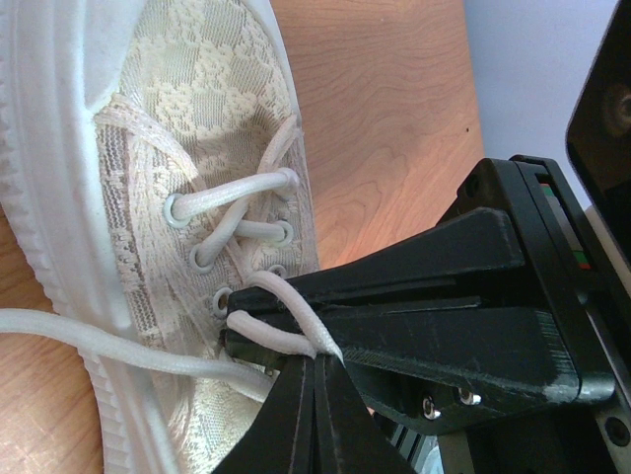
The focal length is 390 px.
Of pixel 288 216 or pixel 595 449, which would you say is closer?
pixel 595 449

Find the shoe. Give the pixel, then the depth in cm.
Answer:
(197, 128), 11.9 cm

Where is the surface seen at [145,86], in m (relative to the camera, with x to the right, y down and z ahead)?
(-0.042, -0.038, 0.096)

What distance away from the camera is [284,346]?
0.09 metres

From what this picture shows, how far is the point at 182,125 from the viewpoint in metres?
0.12

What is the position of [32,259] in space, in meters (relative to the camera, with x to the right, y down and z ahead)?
(-0.076, 0.005, 0.104)

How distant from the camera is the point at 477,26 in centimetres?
55.4

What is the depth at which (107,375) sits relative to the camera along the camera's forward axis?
106mm

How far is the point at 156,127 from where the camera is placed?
0.09 meters

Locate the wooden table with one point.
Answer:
(394, 119)

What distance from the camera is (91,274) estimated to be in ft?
0.29

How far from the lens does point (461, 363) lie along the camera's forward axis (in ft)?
0.28

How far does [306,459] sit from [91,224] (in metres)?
0.07

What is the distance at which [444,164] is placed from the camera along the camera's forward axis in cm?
42.8

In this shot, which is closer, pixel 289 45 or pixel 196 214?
pixel 196 214

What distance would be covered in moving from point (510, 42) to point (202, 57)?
1.903ft

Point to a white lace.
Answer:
[281, 335]

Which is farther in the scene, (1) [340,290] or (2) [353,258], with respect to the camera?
(2) [353,258]

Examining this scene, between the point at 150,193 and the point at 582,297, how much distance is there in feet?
0.35
